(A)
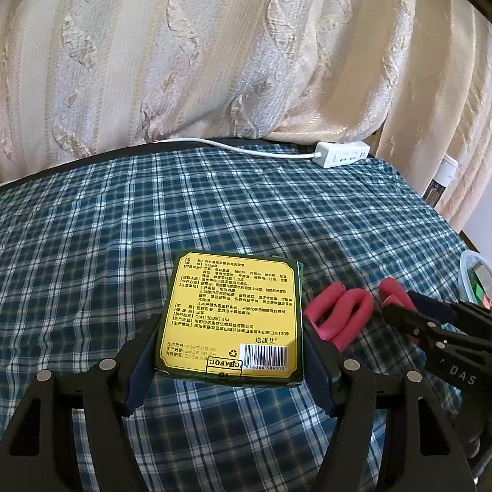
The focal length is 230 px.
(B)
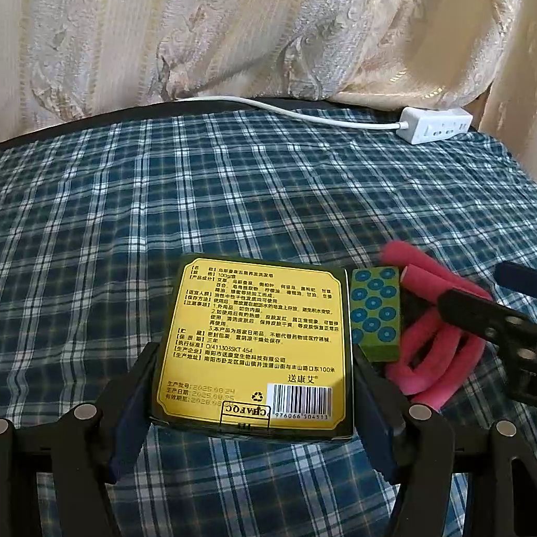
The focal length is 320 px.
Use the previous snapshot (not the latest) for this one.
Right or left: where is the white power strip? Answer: right
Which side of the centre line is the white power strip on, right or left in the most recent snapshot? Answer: right
